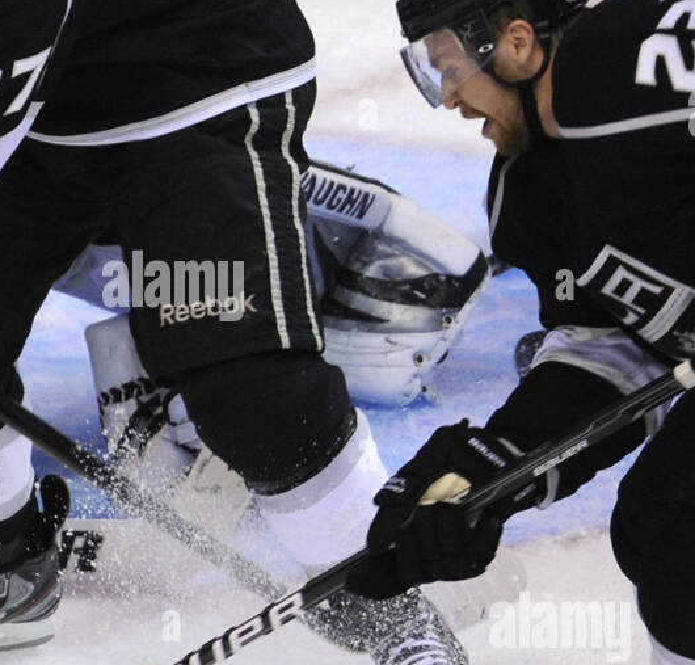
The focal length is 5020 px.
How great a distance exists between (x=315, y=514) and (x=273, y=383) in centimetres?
22

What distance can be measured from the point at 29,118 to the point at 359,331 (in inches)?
87.6

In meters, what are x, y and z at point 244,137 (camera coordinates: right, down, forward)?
(-0.11, -0.21, 5.30)

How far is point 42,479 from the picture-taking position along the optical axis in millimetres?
6341

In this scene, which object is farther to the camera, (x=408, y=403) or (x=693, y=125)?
(x=408, y=403)

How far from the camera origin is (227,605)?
20.3 ft

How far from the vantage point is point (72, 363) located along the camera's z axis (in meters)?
7.60

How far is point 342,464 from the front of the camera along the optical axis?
5.35 m

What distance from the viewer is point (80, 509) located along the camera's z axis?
272 inches

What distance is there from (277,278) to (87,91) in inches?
11.4

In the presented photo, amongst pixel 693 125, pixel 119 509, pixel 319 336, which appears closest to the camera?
pixel 693 125

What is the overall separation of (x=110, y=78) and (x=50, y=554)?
1.07 metres

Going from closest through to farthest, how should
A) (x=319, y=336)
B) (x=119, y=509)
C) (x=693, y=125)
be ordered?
(x=693, y=125), (x=319, y=336), (x=119, y=509)

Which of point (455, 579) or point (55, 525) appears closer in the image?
point (455, 579)

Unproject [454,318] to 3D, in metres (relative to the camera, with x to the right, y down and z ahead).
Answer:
(0.15, -0.02, 7.13)

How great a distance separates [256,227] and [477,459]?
47 centimetres

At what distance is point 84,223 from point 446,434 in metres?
0.81

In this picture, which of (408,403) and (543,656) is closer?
(543,656)

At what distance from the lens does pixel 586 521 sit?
6553 millimetres

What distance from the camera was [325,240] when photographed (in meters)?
7.14

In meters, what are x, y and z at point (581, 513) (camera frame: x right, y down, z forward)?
(0.31, 0.24, 6.60)

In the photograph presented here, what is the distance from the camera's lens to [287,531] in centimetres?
544

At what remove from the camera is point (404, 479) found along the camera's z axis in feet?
16.1
